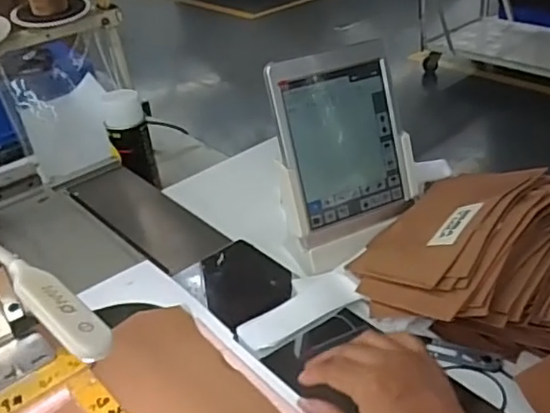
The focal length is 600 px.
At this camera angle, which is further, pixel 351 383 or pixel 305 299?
pixel 305 299

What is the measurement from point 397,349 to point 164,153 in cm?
86.1

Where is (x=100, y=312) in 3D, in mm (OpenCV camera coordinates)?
(-179, 109, 642)

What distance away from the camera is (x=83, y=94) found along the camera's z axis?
1.106 metres

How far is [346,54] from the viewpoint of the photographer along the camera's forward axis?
647 mm

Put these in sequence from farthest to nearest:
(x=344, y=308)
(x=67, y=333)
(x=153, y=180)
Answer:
(x=153, y=180), (x=344, y=308), (x=67, y=333)

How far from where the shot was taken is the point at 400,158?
0.698 meters

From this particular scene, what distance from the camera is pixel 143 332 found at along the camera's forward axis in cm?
61.5

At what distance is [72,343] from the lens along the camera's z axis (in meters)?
0.390

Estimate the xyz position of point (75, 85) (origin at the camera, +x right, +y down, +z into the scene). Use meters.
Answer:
(-0.351, -0.214, 1.093)

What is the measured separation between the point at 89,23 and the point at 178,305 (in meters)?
0.598

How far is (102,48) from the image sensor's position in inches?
42.79

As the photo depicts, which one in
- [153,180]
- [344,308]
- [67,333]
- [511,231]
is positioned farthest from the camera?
[153,180]

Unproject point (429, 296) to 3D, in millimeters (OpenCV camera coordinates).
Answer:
(141, 82, 539)

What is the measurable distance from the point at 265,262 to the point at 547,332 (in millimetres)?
317

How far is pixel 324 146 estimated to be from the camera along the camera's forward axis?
66.6cm

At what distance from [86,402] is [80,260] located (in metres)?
0.277

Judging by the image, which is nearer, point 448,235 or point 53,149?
point 448,235

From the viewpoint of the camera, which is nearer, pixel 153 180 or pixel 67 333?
pixel 67 333

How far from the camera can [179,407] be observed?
542 mm

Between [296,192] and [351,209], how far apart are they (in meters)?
0.075

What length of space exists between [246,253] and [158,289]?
11.3 centimetres

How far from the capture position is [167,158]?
4.008 feet
